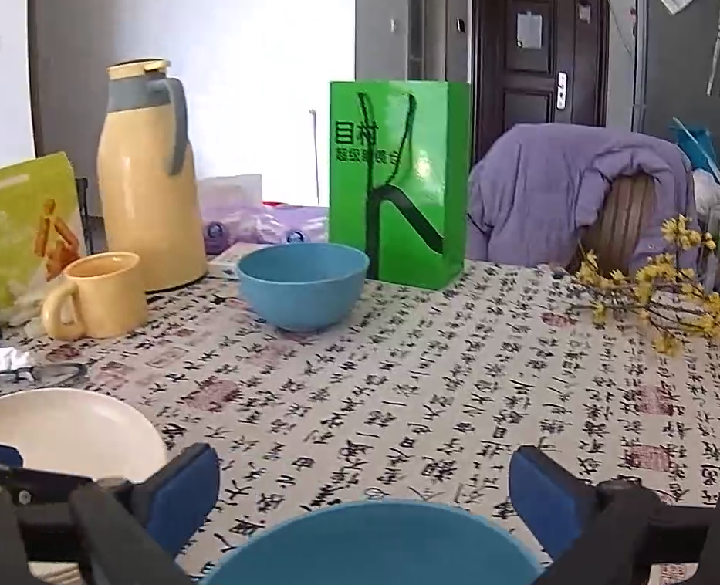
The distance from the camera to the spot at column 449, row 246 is 75.6cm.
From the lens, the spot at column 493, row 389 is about 51.7cm away.
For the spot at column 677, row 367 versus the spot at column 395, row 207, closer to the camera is the spot at column 677, row 367.
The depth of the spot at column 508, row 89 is 471.3cm.
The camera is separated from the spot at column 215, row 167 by 342.1cm.
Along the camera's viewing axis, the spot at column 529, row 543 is 32.5cm out.
